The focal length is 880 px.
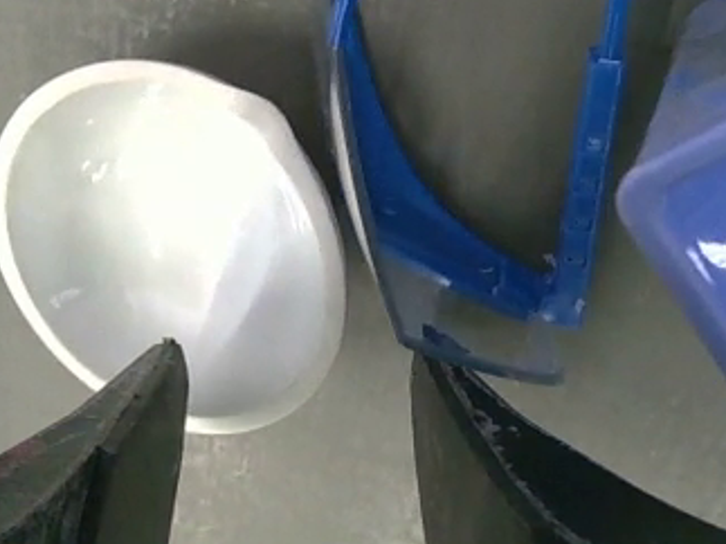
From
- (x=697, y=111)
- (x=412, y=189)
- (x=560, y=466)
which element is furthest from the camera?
(x=412, y=189)

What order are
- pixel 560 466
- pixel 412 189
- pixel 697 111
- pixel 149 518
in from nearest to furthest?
pixel 697 111 → pixel 560 466 → pixel 149 518 → pixel 412 189

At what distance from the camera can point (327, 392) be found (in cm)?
17.1

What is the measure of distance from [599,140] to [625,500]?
55 mm

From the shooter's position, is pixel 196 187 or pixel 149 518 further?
pixel 196 187

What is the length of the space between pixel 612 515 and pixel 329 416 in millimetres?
98

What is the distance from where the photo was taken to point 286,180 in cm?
12.8

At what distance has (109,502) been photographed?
91 millimetres

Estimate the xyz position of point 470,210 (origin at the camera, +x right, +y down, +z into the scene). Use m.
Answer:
(0.017, -0.010, 0.143)

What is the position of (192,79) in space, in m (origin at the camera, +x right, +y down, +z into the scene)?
(-0.025, -0.028, 0.125)

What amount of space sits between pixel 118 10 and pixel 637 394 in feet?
0.359

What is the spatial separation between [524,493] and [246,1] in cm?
9.1

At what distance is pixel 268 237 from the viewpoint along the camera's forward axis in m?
0.143

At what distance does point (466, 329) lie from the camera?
15.3cm

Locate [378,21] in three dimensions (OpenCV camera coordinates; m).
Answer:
(0.002, -0.038, 0.134)

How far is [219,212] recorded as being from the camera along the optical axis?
14.7 centimetres

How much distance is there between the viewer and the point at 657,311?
14.1 centimetres

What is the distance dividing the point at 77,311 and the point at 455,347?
68 millimetres

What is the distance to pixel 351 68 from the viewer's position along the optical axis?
5.34 inches

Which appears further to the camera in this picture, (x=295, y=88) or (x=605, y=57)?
(x=295, y=88)

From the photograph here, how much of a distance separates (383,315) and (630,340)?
1.66 inches

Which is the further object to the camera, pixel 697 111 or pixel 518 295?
pixel 518 295

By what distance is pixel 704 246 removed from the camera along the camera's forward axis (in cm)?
6.3
